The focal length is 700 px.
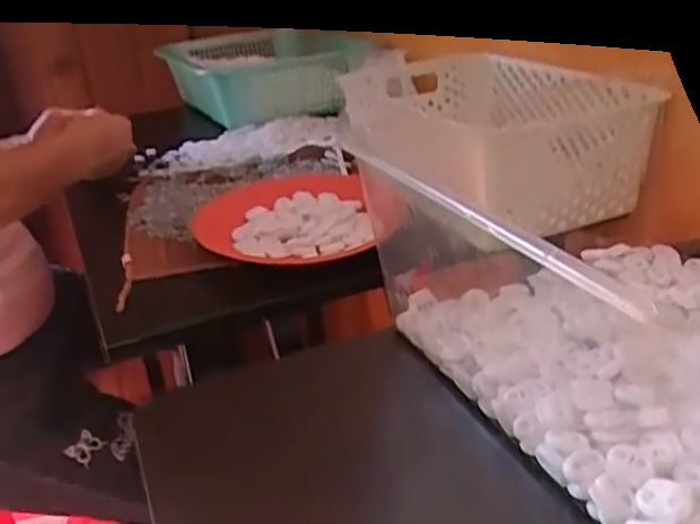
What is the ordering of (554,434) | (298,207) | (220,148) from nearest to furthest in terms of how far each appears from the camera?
1. (554,434)
2. (298,207)
3. (220,148)

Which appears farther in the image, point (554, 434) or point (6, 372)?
point (6, 372)

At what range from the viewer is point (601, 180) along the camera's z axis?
2.073ft

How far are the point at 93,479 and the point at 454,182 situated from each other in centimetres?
52.7

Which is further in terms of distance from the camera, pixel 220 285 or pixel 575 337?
pixel 220 285

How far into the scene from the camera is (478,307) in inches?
20.23

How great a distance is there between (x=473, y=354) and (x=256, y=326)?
8.07 inches

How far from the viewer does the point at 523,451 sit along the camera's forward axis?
379 millimetres

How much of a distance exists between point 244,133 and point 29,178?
1.459ft

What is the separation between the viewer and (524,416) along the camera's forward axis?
1.251 ft

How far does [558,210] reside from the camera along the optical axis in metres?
0.62

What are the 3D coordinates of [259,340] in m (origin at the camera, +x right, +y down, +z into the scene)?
(-0.076, 0.066, 0.588)

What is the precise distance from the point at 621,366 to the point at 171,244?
44.0 centimetres

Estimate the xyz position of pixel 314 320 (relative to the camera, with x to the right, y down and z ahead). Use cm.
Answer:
(-3.1, 5.0, 60.5)

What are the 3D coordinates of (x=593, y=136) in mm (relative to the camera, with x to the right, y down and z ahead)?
(208, -108, 600)

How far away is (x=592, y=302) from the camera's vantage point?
47.2 centimetres

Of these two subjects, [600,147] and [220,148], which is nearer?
[600,147]

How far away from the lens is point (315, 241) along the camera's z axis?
25.15 inches

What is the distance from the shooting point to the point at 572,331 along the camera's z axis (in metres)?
0.43

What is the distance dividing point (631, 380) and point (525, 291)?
0.14 metres

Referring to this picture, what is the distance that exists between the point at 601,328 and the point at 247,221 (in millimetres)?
364

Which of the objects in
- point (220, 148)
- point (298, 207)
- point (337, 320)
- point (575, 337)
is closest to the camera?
point (575, 337)

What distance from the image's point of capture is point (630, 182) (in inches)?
25.68
